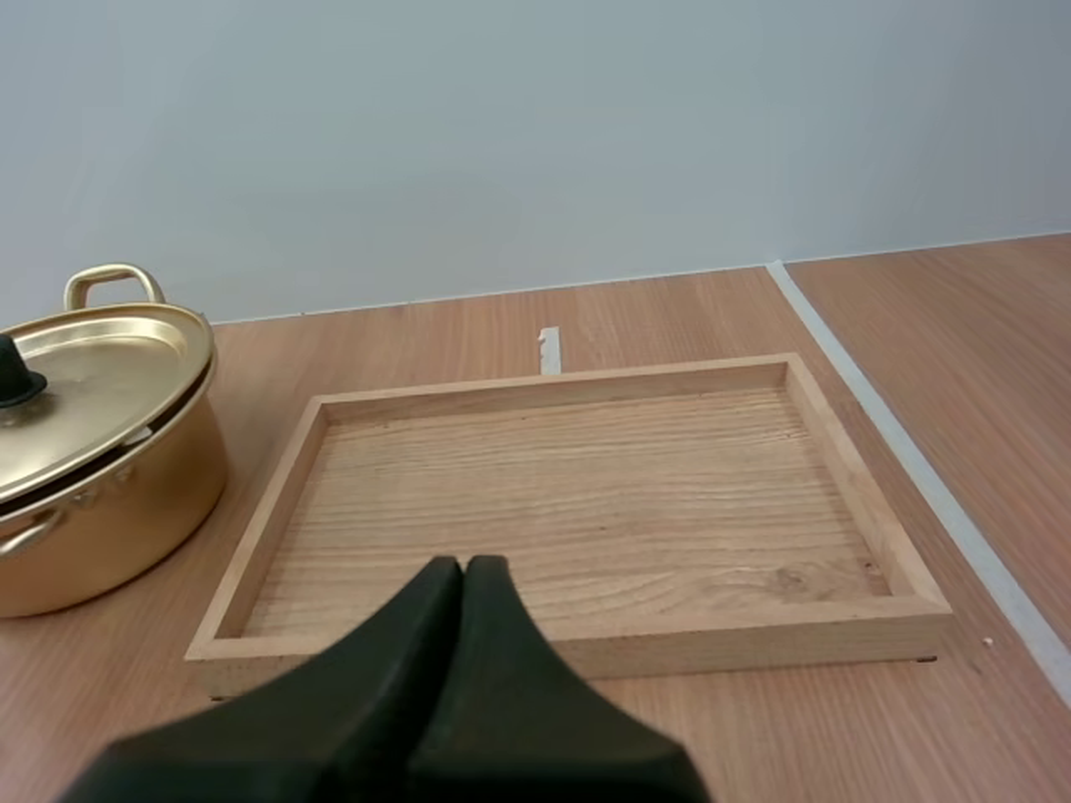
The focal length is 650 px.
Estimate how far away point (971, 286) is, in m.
0.411
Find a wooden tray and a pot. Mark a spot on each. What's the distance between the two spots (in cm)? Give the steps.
Wooden tray: pixel (690, 517), depth ≈ 27.1 cm
Pot: pixel (112, 459), depth ≈ 25.1 cm
Offset across the image ≈ 23.1 cm
Depth offset = 27.1 − 25.1 = 2.0 cm
Total distance = √(offset across the image² + depth offset²) = √(23.1² + 2.0²) = 23.2 cm
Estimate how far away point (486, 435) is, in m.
0.330
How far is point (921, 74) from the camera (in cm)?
38.6
